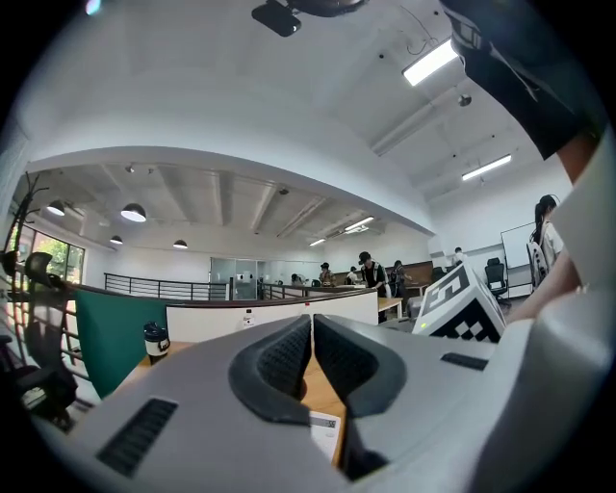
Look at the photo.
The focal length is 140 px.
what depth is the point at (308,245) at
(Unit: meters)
The camera is 5.40 m from the point at (308,245).
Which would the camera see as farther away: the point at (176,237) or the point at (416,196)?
The point at (176,237) sits farther back.
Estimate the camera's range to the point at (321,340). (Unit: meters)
The camera is 0.09 m from the point at (321,340).
